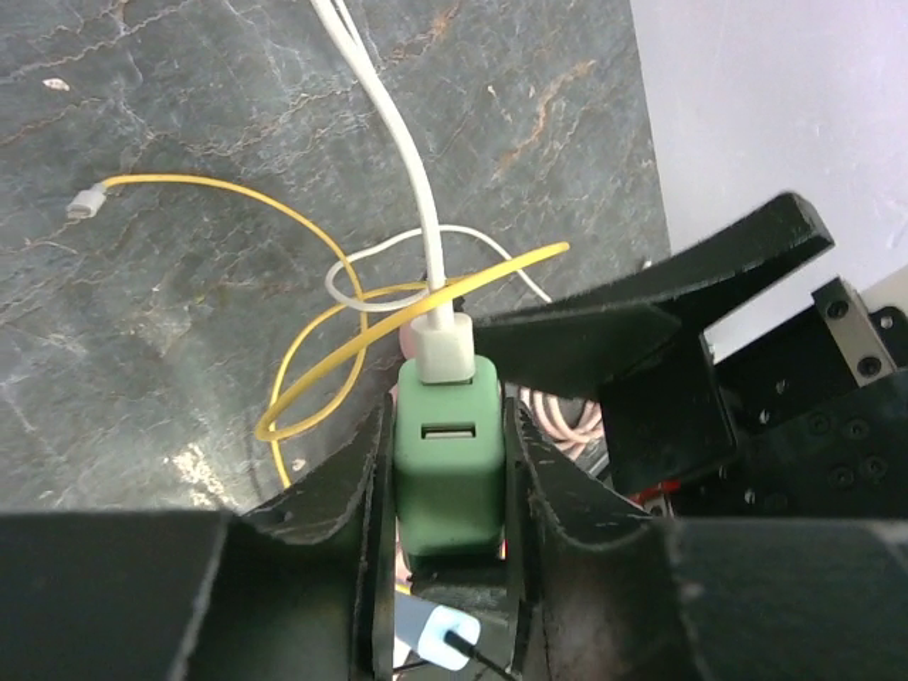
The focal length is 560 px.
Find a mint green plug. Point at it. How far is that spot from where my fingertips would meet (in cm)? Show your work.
Where the fingertips would meet: pixel (456, 411), depth ≈ 14.9 cm
Mint green plug: pixel (449, 436), depth ≈ 12.7 cm
Forward = object depth - fingertip depth = 12.7 - 14.9 = -2.2 cm
Right of the fingertips ≈ -0.1 cm
Down from the fingertips ≈ 0.3 cm
Total distance = √(forward² + right² + down²) = √((-2.2)² + (-0.1)² + 0.3²) = 2.2 cm
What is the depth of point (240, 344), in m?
0.278
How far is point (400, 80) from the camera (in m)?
0.342
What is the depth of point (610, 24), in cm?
50.4
